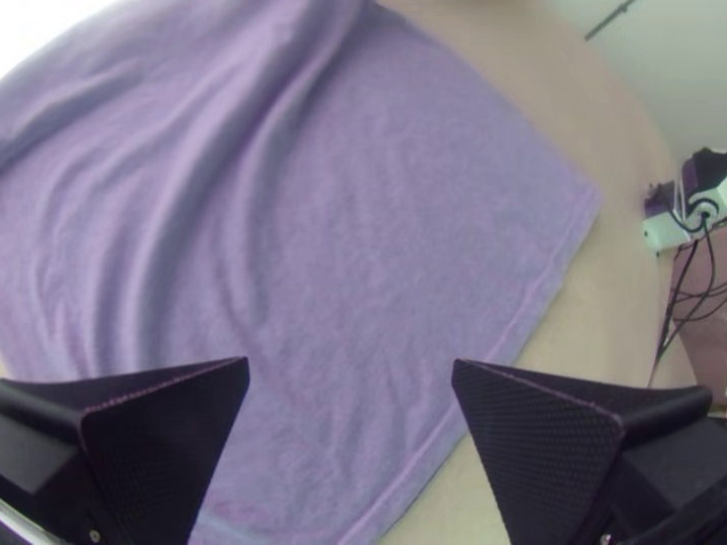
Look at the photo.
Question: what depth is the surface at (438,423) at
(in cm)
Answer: 22.6

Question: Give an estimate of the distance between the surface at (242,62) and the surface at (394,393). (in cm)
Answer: 27.6

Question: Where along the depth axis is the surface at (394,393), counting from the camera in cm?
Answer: 22.0

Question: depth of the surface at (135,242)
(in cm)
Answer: 19.0

